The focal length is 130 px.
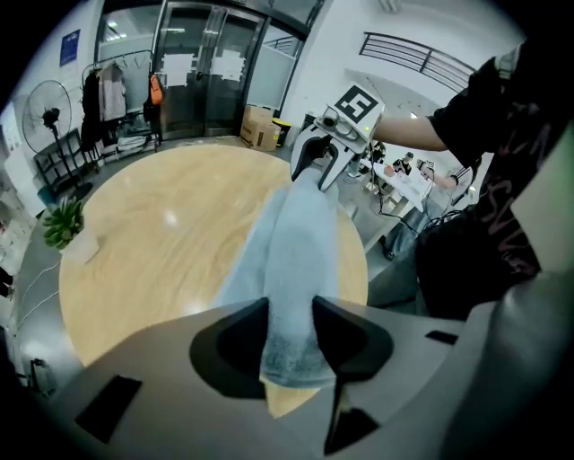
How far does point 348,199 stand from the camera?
3.716 feet

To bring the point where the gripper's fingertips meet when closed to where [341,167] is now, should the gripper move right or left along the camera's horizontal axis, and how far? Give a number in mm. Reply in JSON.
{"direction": "right", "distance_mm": 81}

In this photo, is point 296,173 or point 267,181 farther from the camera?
point 267,181

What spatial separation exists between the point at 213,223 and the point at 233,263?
7.6 cm

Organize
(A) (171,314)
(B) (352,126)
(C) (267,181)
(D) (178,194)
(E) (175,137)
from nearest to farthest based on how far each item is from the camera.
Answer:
(A) (171,314) < (B) (352,126) < (D) (178,194) < (C) (267,181) < (E) (175,137)

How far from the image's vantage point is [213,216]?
199mm

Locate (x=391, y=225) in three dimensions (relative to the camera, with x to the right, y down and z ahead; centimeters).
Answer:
(87.3, -5.7, 98.2)

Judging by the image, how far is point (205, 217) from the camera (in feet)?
0.64

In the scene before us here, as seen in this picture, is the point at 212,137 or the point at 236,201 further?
the point at 212,137

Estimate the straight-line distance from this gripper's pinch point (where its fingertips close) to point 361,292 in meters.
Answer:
0.14

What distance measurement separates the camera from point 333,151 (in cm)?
21.5

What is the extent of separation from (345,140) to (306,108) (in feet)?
10.98

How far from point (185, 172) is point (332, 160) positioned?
1.007 ft

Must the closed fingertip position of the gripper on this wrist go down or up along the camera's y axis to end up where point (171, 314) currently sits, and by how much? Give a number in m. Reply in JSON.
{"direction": "down", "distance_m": 0.034}

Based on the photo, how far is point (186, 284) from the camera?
126mm

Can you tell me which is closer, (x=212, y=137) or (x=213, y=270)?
(x=213, y=270)

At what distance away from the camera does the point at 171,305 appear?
107mm

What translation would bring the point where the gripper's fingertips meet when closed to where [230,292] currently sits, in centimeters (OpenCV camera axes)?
(-6.6, 0.7, 1.3)

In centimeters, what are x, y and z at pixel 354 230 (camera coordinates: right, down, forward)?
(15.1, -0.3, 28.9)

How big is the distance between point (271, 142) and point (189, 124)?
157.2 centimetres

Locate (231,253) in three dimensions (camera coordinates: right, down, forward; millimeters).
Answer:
(-73, 29, 169)

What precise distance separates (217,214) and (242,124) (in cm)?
297.2

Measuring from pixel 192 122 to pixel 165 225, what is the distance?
295.2cm

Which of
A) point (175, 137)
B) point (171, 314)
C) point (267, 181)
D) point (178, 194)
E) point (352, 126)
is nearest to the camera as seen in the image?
point (171, 314)

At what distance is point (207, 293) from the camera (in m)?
0.13

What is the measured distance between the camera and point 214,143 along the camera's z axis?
2000mm

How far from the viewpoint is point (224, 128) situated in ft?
7.23
